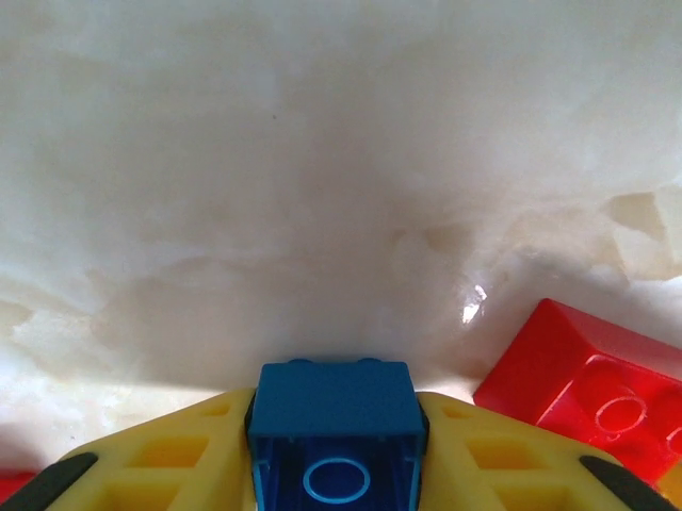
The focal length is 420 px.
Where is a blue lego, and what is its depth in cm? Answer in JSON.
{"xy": [337, 433], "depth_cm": 7.6}
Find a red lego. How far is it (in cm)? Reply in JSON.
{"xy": [579, 377], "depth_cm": 7.6}
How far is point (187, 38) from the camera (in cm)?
6.9
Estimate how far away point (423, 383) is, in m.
0.10
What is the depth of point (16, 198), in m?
0.08
